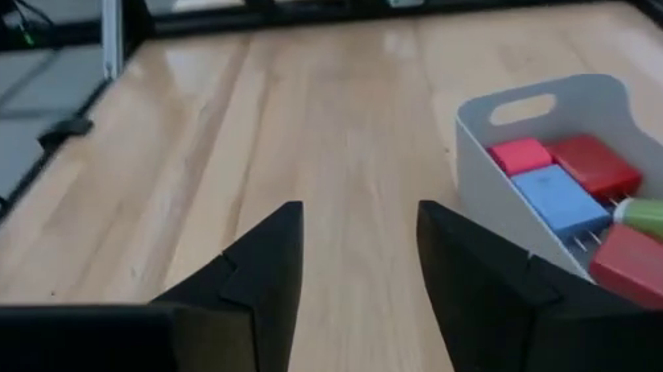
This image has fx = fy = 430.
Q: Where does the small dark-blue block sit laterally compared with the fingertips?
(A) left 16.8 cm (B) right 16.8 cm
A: (B) right 16.8 cm
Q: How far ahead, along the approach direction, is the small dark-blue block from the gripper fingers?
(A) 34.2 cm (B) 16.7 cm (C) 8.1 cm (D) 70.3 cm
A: (B) 16.7 cm
